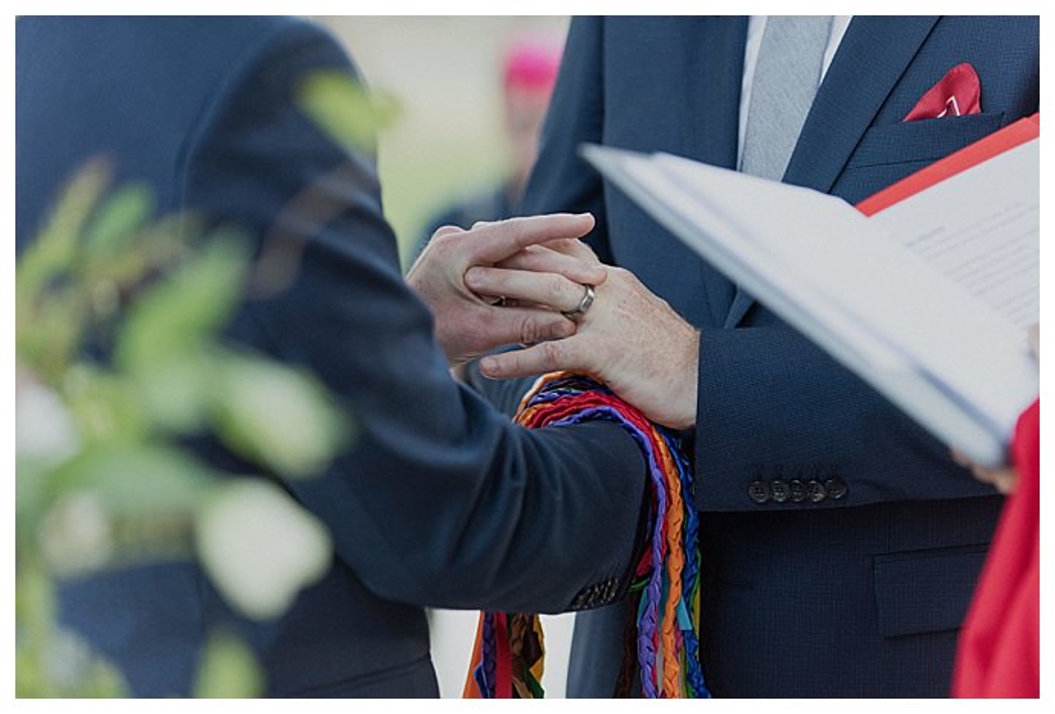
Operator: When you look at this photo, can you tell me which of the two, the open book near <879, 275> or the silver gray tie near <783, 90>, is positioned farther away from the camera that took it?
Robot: silver gray tie
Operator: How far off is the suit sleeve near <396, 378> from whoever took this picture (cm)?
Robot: 132.7
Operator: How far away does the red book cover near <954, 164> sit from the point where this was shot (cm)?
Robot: 139.6
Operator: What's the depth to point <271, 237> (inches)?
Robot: 51.3
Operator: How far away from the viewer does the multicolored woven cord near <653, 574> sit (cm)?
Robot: 152.7
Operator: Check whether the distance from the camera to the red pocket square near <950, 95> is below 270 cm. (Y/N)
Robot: Y
